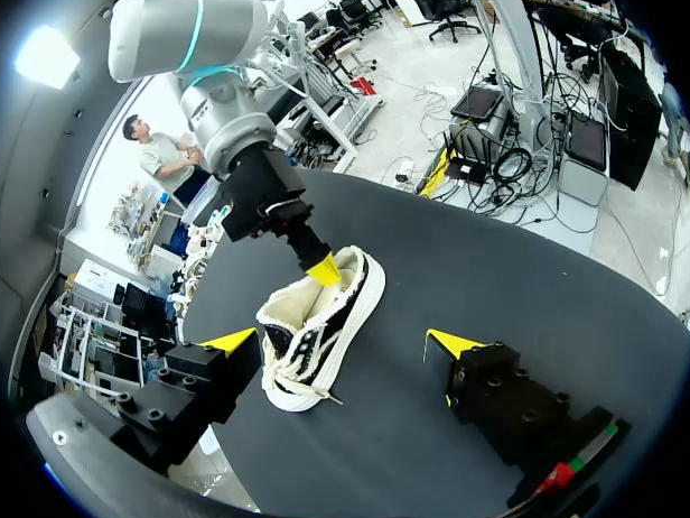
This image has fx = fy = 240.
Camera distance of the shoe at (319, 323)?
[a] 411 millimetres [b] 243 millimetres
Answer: b
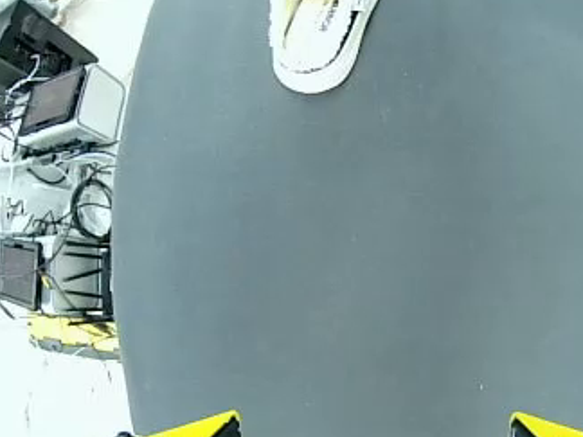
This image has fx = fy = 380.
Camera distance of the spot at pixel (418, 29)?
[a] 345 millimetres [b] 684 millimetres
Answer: a
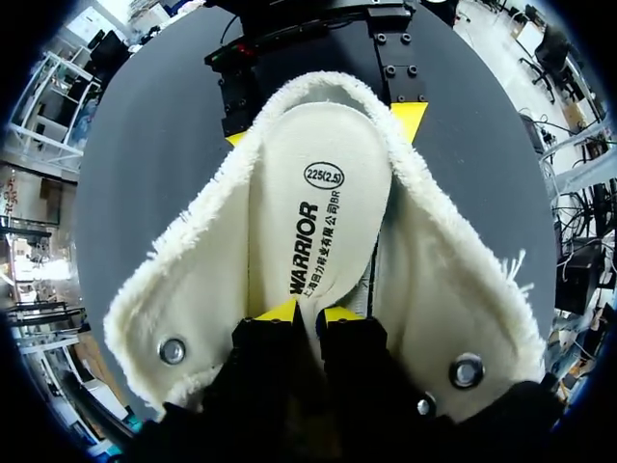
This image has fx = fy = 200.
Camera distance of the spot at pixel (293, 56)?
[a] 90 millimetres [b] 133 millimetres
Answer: b
